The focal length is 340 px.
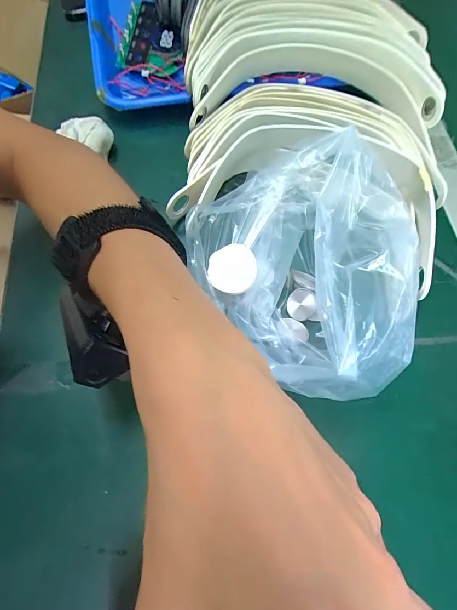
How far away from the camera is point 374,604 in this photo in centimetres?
9.9

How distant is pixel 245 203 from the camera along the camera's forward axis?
263 millimetres

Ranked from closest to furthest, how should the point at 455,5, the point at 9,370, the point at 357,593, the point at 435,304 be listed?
1. the point at 357,593
2. the point at 9,370
3. the point at 435,304
4. the point at 455,5

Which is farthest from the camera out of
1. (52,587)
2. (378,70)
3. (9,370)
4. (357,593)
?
(378,70)

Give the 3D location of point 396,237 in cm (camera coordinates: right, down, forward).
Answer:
(10.2, -4.1, 20.6)

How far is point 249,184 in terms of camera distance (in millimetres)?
266

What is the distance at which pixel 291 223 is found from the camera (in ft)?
0.965

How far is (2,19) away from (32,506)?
4.540ft

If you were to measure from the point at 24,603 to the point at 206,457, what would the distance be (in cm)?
20.1

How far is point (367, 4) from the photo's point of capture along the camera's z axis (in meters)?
0.343

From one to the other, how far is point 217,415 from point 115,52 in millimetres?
410

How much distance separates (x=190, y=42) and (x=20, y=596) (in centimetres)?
45.2

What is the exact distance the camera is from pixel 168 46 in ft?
1.204

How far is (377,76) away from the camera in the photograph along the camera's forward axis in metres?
0.319

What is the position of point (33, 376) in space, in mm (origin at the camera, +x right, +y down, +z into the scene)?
(-146, 53, 253)

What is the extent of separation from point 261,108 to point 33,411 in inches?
12.88

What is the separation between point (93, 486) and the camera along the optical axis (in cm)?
22.7

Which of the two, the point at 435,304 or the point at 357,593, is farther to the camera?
the point at 435,304

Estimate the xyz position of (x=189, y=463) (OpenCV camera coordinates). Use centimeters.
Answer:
(-1.2, 4.7, 10.1)

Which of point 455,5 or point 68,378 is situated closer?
point 68,378

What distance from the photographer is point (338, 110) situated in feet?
1.085

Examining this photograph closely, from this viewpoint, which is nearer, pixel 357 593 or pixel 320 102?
pixel 357 593

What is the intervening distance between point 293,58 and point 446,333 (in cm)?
29.3
